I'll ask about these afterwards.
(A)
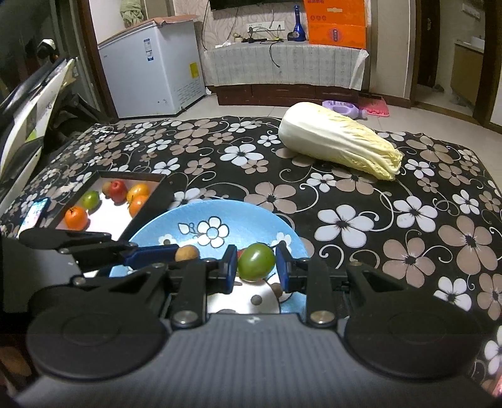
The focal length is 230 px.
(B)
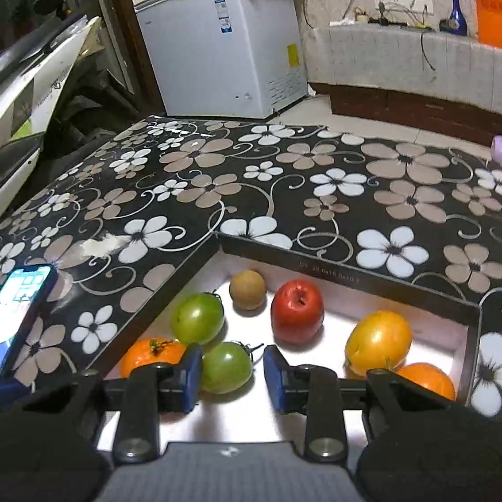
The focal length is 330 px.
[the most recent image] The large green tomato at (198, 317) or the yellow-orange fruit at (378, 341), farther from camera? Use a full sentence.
Between the large green tomato at (198, 317) and the yellow-orange fruit at (378, 341), the greater distance from the camera belongs to the large green tomato.
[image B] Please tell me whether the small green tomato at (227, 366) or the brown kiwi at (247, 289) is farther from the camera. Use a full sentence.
As for the small green tomato at (227, 366) and the brown kiwi at (247, 289), the farther away is the brown kiwi.
